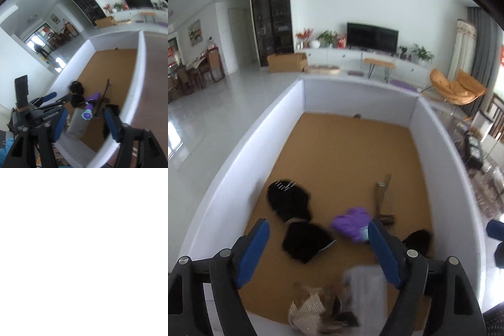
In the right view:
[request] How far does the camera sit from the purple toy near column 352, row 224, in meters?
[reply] around 0.208 m
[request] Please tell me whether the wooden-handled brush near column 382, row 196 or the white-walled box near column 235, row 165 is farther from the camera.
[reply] the wooden-handled brush
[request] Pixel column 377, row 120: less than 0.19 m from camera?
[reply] no
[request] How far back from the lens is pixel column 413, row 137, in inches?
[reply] around 14.5 in
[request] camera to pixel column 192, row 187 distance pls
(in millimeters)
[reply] around 922 mm
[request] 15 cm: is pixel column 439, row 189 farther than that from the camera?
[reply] yes
